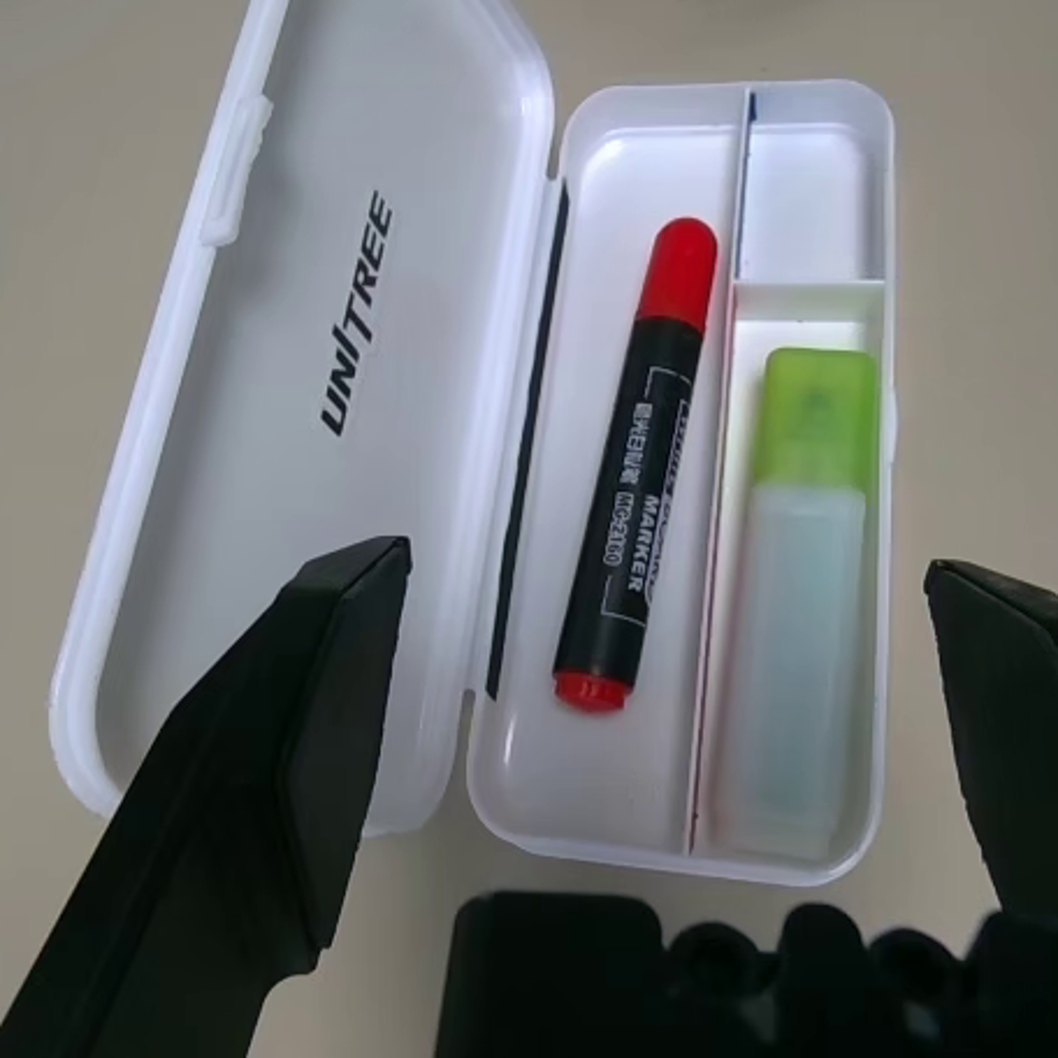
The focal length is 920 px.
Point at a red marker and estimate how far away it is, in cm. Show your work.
Pixel: (597, 657)
Edges: (604, 457), (676, 472)
Apparent span = sqrt((676 - 604)**2 + (472 - 457)**2) = 74 px
True span ~ 1.7 cm
Depth = focal length * true span / apparent span = 920 * 1.7 / 74 = 21.1 cm
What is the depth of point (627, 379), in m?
0.220
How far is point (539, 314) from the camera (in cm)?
23.3
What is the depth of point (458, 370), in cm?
21.6
